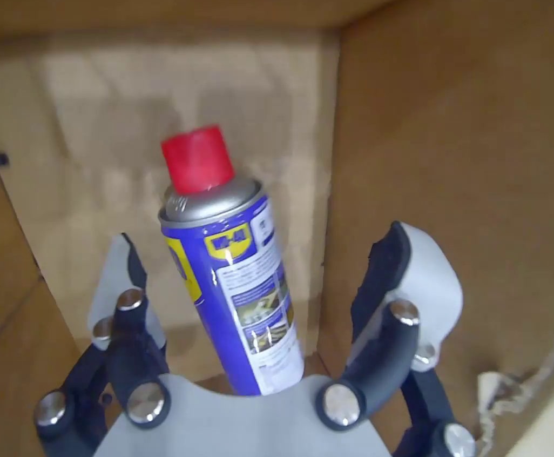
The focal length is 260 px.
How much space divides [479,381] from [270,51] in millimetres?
194

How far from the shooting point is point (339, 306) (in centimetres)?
22.1

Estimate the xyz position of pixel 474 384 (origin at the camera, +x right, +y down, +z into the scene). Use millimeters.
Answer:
(86, 68, 113)

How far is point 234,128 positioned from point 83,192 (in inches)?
4.03

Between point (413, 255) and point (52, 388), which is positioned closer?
point (413, 255)

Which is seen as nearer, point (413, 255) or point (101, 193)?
point (413, 255)

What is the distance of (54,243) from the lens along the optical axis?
0.154 m

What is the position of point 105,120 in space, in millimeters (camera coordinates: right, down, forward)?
(-100, -62, 138)

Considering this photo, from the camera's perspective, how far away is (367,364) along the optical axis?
6.8 centimetres

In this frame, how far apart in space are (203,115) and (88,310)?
16.6 cm

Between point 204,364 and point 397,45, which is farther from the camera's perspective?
point 204,364

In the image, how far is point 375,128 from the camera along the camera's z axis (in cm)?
14.8

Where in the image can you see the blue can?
[236,296]

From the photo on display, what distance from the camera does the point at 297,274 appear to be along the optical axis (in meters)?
0.226

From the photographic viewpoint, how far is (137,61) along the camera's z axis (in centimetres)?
13.1

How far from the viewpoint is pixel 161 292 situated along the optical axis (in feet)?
0.634

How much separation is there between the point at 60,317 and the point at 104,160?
0.125 meters

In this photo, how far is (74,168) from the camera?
0.465 ft
